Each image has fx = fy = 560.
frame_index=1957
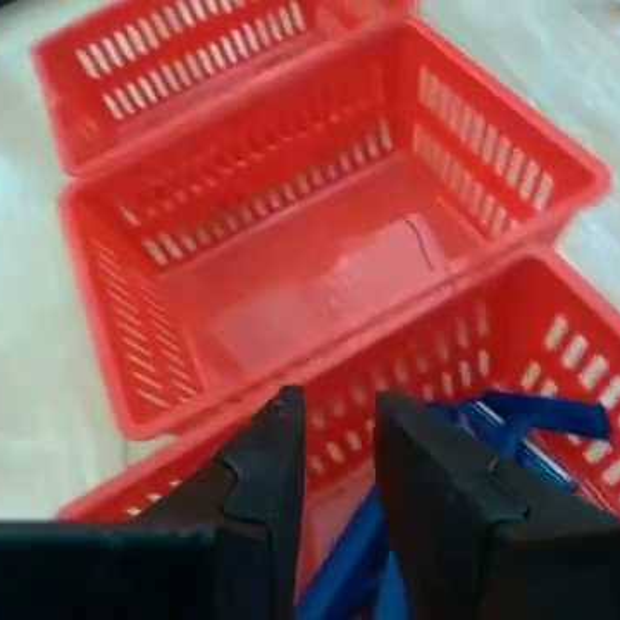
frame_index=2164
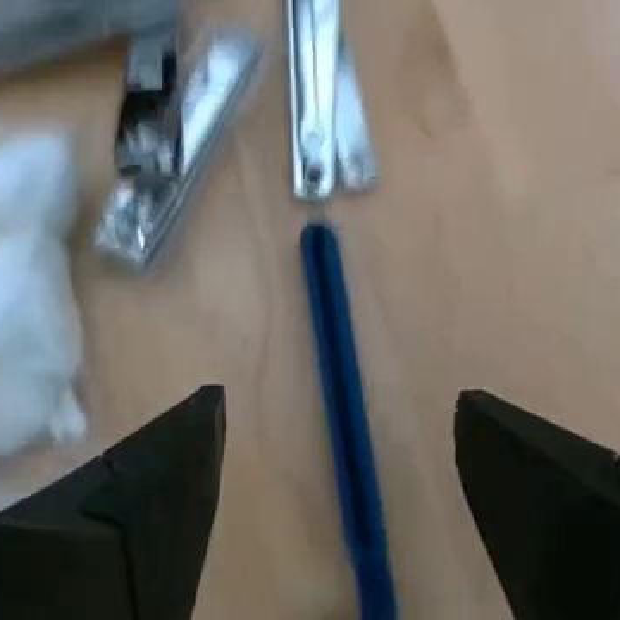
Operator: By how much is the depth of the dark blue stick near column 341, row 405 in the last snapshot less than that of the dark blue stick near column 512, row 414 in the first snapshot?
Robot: 30 millimeters
